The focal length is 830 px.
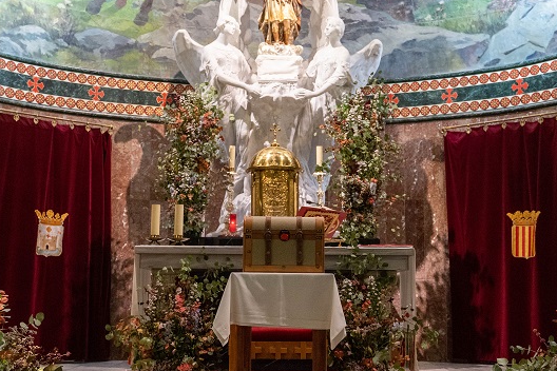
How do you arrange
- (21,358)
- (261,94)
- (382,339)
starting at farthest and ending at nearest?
(261,94)
(382,339)
(21,358)

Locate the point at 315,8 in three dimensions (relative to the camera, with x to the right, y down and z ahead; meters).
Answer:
(0.45, -2.12, 9.90)

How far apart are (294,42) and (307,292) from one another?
21.3ft

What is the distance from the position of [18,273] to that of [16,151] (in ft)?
4.68

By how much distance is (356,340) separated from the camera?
6.75 m

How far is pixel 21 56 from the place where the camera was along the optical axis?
1012 centimetres

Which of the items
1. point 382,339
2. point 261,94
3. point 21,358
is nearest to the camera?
point 21,358

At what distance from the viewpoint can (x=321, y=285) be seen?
5000 millimetres

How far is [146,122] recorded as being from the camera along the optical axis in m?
10.6

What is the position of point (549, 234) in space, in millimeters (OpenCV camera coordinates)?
(3113, 564, 9491)

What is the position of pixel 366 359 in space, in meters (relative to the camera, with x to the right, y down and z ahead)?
(0.71, 1.41, 6.70)

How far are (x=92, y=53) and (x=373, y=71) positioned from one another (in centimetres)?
366

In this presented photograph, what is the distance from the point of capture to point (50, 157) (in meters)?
9.89

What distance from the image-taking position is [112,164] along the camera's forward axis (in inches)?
413

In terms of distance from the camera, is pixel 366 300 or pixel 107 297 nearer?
pixel 366 300

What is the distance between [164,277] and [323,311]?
3.07 metres

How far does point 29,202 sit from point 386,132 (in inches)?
179

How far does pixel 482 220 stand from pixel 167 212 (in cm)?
388

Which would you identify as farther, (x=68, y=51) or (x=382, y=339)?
(x=68, y=51)

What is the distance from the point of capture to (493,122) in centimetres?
1015

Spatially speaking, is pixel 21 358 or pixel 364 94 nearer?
pixel 21 358

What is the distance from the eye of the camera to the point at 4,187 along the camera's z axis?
961cm

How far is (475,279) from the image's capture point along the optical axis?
988 cm
